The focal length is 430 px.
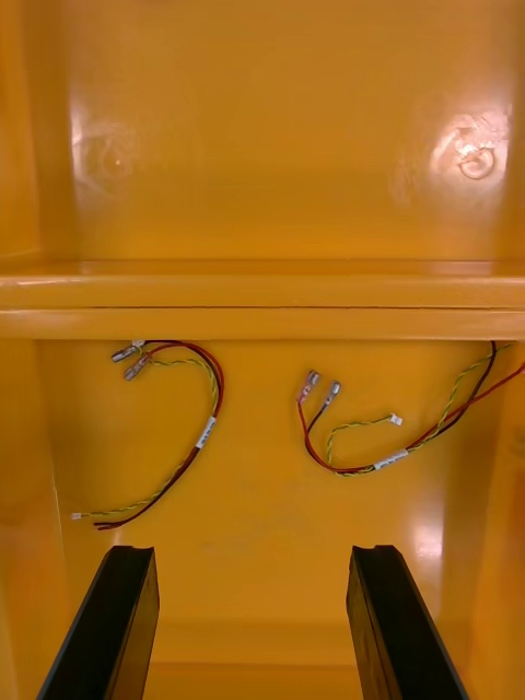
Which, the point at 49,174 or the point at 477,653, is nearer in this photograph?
the point at 49,174

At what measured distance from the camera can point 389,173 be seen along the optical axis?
0.248 metres

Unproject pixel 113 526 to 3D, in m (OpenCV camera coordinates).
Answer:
(-0.099, 0.125, 0.302)

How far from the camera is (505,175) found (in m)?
0.248

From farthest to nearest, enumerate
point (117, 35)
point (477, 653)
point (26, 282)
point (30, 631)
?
1. point (477, 653)
2. point (30, 631)
3. point (117, 35)
4. point (26, 282)

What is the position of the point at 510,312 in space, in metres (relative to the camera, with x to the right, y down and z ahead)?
(0.121, -0.018, 0.202)

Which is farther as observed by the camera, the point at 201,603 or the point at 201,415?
the point at 201,603

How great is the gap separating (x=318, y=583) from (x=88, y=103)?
34.8 cm

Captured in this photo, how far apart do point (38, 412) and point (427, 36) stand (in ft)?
1.037

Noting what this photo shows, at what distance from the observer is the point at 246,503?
0.977ft

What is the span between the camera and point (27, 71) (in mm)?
235

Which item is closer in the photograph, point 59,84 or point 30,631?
point 59,84

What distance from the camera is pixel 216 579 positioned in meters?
0.313

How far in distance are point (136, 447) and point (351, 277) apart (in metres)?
0.182

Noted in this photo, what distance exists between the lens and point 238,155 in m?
0.246

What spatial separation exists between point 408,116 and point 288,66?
0.238 feet

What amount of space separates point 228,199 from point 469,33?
0.157m

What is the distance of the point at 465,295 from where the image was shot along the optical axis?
0.655 feet

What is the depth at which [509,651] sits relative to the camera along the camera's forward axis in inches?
11.01

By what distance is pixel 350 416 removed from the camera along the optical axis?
28.2 centimetres

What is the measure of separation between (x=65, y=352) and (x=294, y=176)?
178 mm

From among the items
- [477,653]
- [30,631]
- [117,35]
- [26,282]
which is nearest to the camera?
[26,282]

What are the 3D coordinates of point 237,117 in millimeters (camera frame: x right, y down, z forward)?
(-9, -130, 241)
